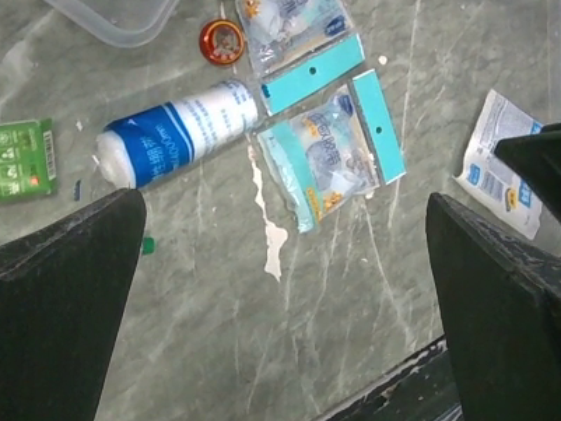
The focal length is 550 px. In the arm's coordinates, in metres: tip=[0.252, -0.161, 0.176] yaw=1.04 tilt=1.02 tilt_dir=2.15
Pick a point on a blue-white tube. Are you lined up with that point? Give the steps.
Blue-white tube: at (143, 147)
Spot straight below the gripper: (145, 176)
Error right in the picture ≈ -0.001 m
Error up in the picture ≈ 0.013 m
Picture right, in the arm's axes = (cos(yaw), sin(yaw)) = (cos(1.04), sin(1.04)) = (0.506, 0.862)
Picture up, in the arm's axes = (-sin(yaw), cos(yaw)) = (-0.862, 0.506)
Move = error right × picture right + error up × picture up = -0.001 × (0.506, 0.862) + 0.013 × (-0.862, 0.506) = (-0.012, 0.006) m
Goal = tip + move = (0.252, -0.161) + (-0.012, 0.006) = (0.240, -0.155) m
Distance to move = √((-0.012)² + 0.006²) = 0.013 m
Lined up (within 0.02 m)? 0.013 < 0.02, so yes
